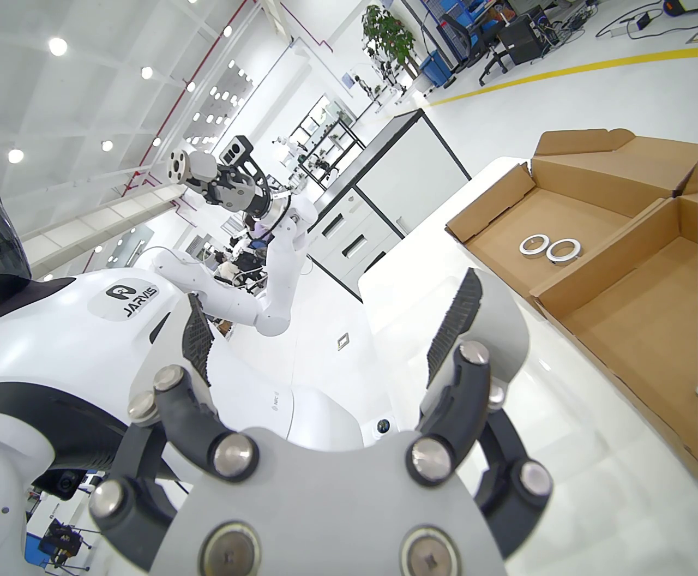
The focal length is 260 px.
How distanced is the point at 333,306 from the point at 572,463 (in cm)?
239.9

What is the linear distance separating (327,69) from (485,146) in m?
4.002

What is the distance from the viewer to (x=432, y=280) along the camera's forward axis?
2.128ft

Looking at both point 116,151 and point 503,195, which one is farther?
point 116,151

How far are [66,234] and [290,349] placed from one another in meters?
4.719

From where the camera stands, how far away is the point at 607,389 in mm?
275

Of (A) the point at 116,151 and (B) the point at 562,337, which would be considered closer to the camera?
(B) the point at 562,337

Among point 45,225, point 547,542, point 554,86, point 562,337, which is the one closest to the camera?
point 547,542

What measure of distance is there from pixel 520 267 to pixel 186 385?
1.829 ft

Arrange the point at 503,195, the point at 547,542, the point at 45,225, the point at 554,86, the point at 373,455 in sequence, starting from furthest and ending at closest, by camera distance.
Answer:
the point at 45,225
the point at 554,86
the point at 503,195
the point at 547,542
the point at 373,455

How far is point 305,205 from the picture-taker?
1.899 ft

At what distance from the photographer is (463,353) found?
0.237 ft

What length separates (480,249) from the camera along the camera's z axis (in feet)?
1.897

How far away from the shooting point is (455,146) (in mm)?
2782

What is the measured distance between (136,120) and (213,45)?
1.954 m

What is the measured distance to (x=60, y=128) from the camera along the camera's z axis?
11.321 ft

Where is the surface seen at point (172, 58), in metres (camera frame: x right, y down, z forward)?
(-2.682, -3.752, 4.185)

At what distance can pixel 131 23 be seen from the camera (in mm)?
3245

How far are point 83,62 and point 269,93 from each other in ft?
9.792

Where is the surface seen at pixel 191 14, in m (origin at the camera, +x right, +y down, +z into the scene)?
(-2.161, -4.130, 3.747)

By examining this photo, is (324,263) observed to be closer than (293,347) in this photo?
Yes

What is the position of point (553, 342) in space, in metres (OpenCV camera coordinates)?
(0.316, 0.088, 0.353)

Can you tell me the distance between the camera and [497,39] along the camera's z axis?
3.194 metres
